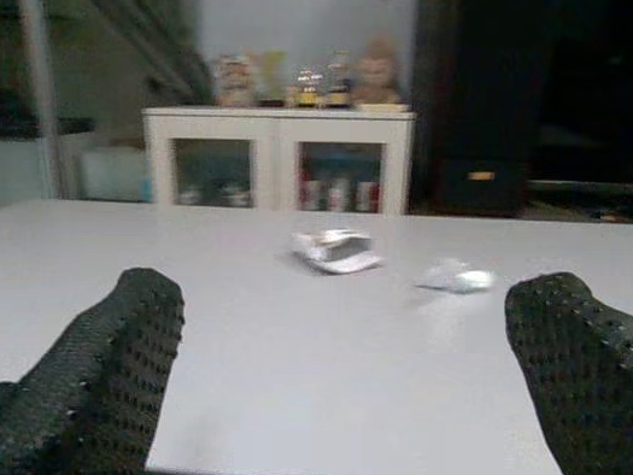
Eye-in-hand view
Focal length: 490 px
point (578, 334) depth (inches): 3
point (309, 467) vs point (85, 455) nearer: point (85, 455)
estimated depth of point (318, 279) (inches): 23
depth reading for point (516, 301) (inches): 4
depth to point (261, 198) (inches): 51
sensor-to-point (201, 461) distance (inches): 12
